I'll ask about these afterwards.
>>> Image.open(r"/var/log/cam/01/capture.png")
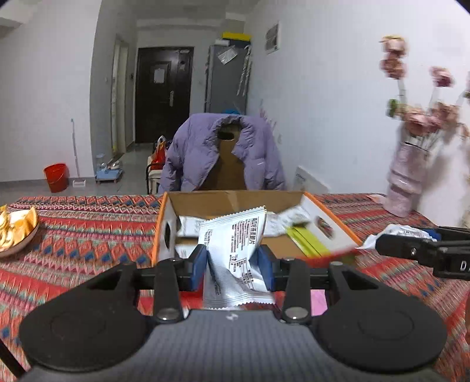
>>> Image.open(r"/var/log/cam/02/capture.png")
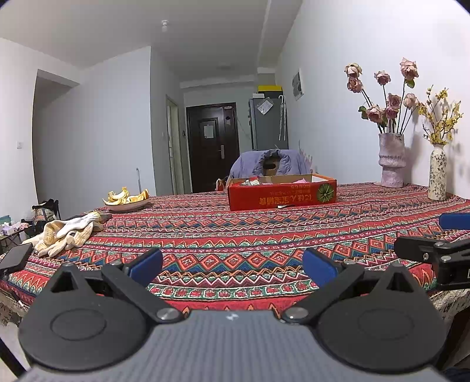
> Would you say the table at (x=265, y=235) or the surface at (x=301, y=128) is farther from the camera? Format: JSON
{"value": "surface at (x=301, y=128)"}
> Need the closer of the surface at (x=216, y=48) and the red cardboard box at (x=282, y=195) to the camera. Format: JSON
{"value": "red cardboard box at (x=282, y=195)"}
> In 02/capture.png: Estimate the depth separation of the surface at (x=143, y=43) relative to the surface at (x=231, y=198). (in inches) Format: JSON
{"value_in": 71.5}
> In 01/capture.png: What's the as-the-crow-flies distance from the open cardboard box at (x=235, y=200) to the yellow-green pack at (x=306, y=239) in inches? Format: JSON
{"value_in": 6.8}
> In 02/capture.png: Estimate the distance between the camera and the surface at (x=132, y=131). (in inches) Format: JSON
{"value_in": 109.8}
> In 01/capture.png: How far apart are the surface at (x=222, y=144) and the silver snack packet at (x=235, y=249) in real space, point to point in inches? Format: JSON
{"value_in": 41.6}
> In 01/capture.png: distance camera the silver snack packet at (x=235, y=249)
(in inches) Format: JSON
{"value_in": 5.6}
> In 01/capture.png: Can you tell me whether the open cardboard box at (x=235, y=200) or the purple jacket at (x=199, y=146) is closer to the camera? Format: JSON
{"value": "open cardboard box"}
